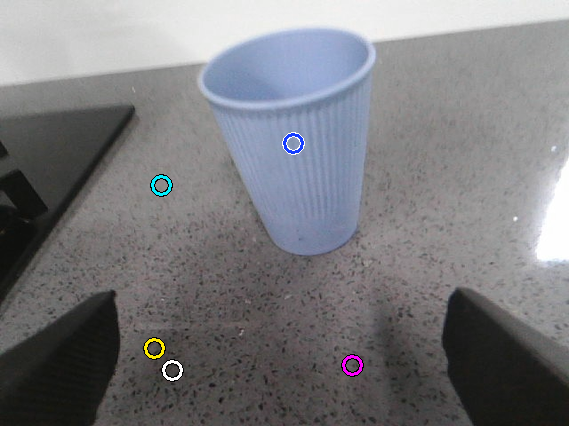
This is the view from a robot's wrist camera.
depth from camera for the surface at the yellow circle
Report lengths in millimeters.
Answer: 224
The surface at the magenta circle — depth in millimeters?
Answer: 200
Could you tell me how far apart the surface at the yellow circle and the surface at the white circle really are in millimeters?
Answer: 18
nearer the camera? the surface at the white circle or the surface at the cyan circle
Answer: surface at the white circle
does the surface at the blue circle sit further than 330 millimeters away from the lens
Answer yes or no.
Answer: no
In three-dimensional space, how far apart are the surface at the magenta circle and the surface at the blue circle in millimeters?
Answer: 104
